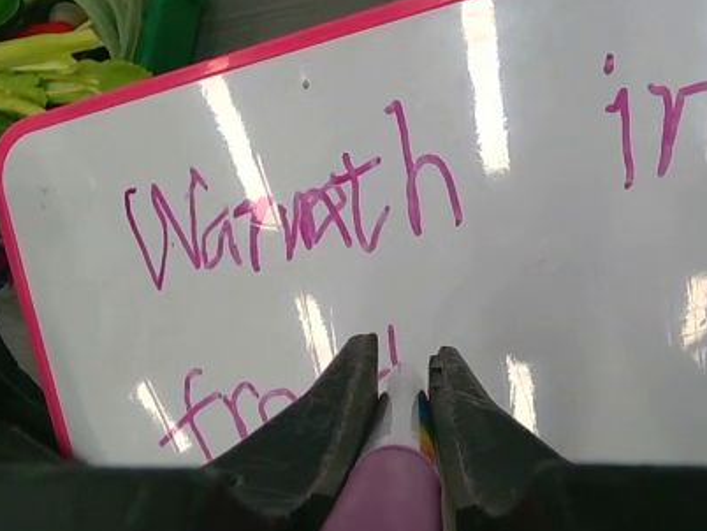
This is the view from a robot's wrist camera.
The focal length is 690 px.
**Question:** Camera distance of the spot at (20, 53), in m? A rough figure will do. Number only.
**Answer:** 0.53

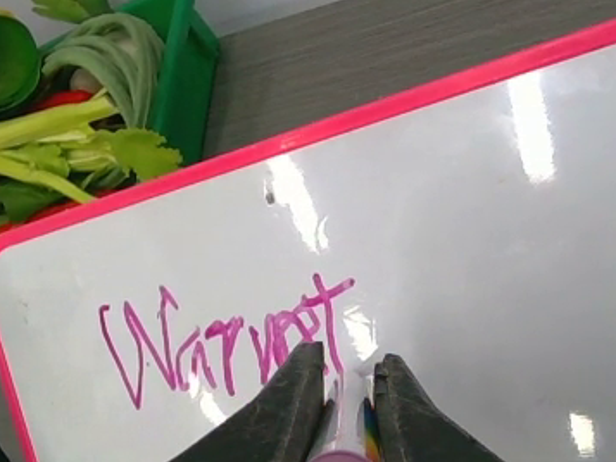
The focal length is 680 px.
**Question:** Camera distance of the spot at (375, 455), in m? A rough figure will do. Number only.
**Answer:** 0.10

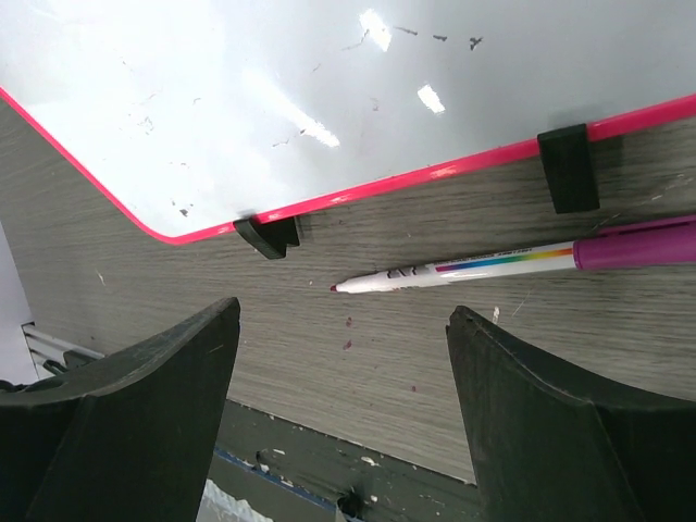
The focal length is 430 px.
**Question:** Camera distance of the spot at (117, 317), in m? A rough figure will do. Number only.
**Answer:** 0.45

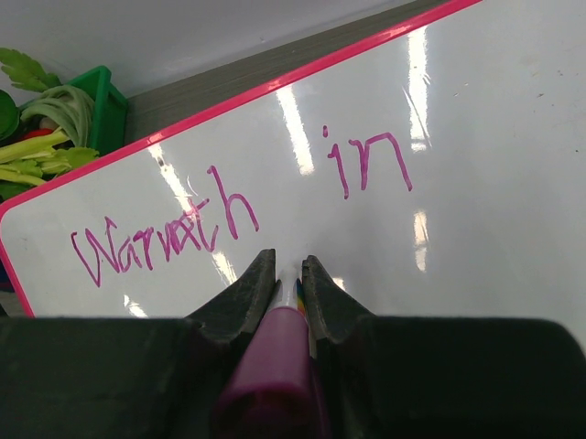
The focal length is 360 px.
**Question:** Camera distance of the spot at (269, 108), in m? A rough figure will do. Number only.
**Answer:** 0.20

